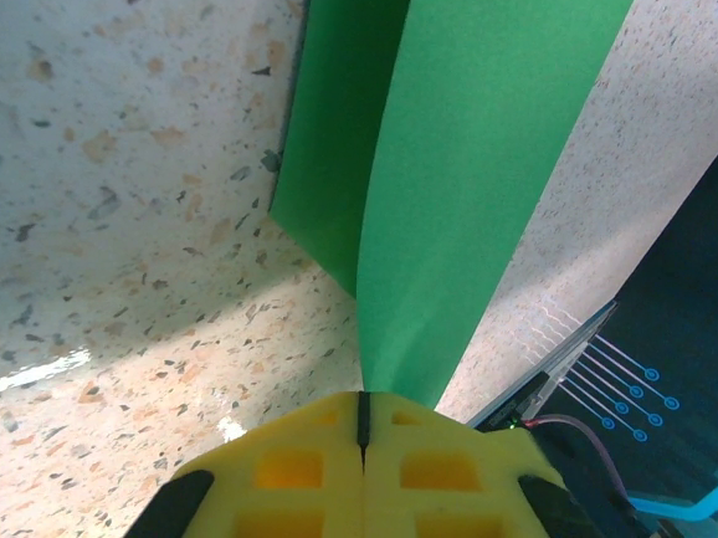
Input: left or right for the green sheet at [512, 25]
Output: right
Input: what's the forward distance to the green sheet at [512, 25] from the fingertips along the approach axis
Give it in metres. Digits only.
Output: 0.032
